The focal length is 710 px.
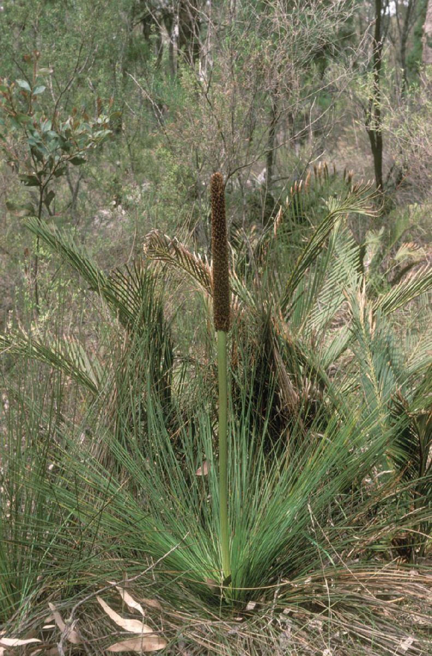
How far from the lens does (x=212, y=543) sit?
1993mm

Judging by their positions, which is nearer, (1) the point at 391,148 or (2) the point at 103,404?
(2) the point at 103,404

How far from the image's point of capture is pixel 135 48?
907 centimetres

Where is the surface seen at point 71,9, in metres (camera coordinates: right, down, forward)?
(-1.62, -3.56, 7.91)

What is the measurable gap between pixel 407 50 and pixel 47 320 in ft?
69.4

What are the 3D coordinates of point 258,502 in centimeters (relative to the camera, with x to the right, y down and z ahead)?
(14, 56, 225)

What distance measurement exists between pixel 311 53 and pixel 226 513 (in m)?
6.57

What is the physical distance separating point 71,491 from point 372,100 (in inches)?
296

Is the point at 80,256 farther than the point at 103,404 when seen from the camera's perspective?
Yes

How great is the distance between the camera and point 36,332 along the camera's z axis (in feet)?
8.17

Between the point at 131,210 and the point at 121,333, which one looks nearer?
the point at 121,333

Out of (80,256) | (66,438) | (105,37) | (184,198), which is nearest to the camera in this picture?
(66,438)

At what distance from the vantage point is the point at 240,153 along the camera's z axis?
22.8 feet

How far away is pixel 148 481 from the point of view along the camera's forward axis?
209cm

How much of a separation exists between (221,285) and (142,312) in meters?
1.13

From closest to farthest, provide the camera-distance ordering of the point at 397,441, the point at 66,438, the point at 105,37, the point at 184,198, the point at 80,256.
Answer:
the point at 66,438
the point at 397,441
the point at 80,256
the point at 184,198
the point at 105,37

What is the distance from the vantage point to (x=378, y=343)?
2773 millimetres

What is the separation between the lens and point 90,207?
7.64 meters

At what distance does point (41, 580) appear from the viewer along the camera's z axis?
5.85ft

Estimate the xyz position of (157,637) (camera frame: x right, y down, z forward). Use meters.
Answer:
(-0.14, 0.71, 1.62)

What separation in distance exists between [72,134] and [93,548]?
9.99 feet

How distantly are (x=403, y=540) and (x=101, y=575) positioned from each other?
3.76 ft

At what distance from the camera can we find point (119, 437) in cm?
230
